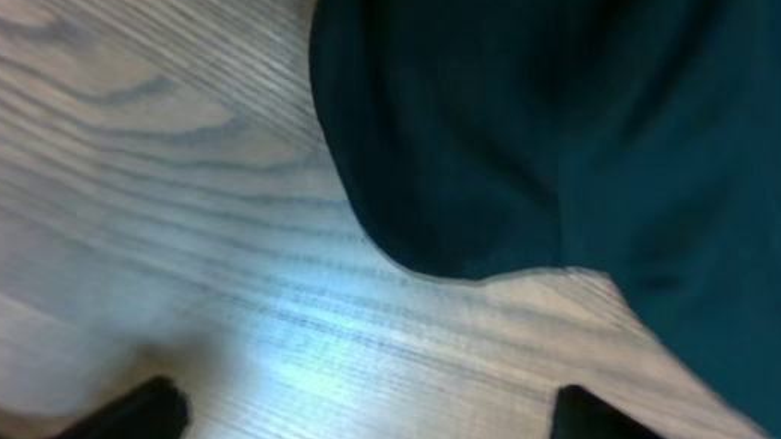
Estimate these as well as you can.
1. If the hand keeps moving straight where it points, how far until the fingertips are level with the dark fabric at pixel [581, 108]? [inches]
4.2 inches
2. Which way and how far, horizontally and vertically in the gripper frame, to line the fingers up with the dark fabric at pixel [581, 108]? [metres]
Right: 0.078 metres, up: 0.035 metres
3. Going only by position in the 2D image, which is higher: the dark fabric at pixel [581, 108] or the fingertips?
The dark fabric at pixel [581, 108]
